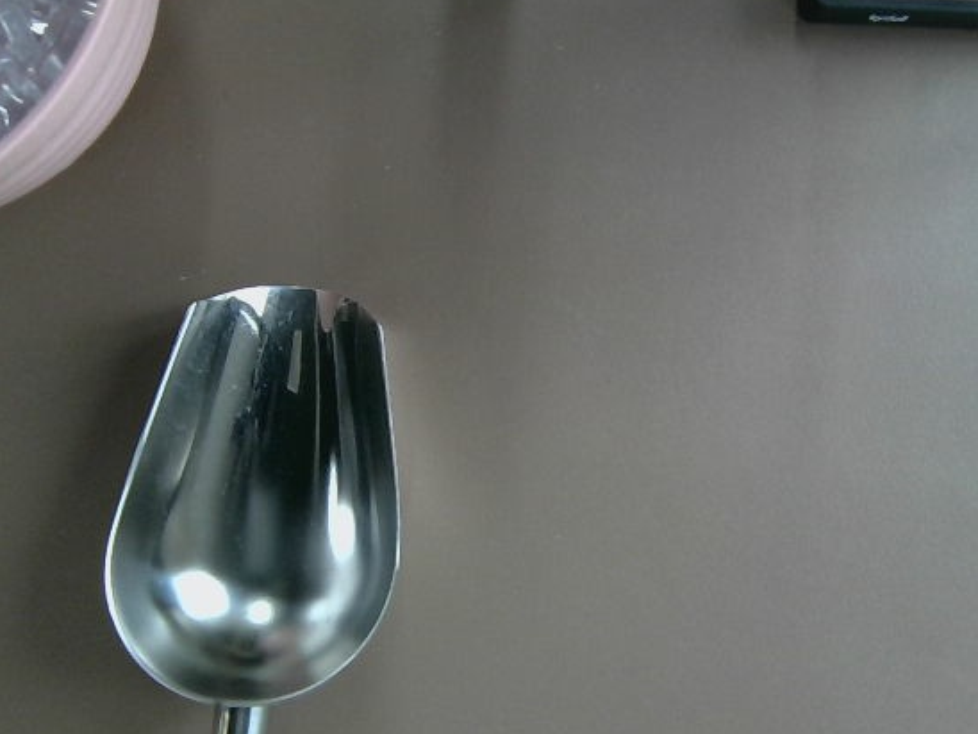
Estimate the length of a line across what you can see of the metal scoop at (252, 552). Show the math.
True size ≈ 14.8 cm
Edges: (207, 700), (333, 294)
Size in the image = √((333 - 207)² + (700 - 294)²) = 425 px
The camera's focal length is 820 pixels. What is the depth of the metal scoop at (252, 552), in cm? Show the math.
Distance = focal length × true size / size in the image = 820 × 14.8 / 425 = 28.6 cm
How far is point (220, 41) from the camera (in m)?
0.32
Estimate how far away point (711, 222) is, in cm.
33.3
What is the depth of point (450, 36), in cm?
32.3
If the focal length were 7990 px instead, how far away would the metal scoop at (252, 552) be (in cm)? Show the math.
Distance = focal length × true size / size in the image = 7990 × 14.8 / 425 = 278.2 cm
